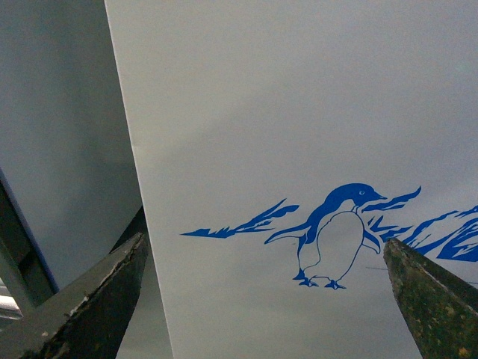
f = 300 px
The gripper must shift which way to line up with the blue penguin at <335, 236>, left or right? right
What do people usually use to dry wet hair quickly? A hair dryer
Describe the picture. Two dark gripper fingers reach toward a smooth pale surface decorated with a blue penguin and leaf-like streaks.
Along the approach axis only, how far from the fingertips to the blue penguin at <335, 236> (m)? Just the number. 0.129
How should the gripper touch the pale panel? Approach slowly and press lightly so the rough fingers don't scratch the smooth printed face.
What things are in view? A pale panel with a blue penguin design, a grey surface beside it, and two dark speckled gripper fingers.
